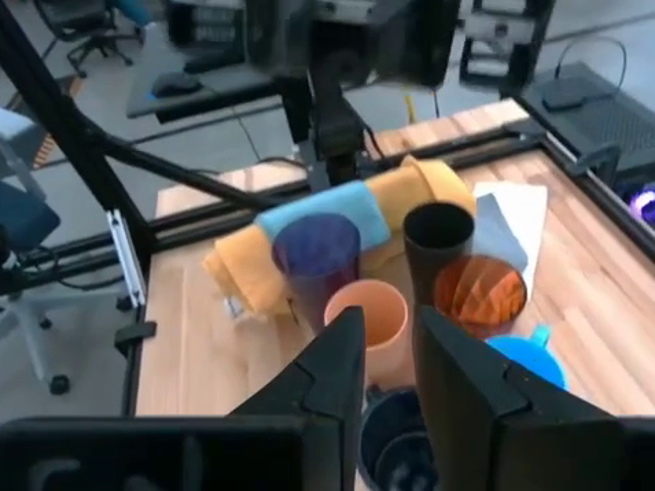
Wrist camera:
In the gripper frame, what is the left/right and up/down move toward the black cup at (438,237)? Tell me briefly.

Move the gripper 8.7 centimeters right and 11.5 centimeters down.

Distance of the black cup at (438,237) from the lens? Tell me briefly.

Around 51.3 centimeters.

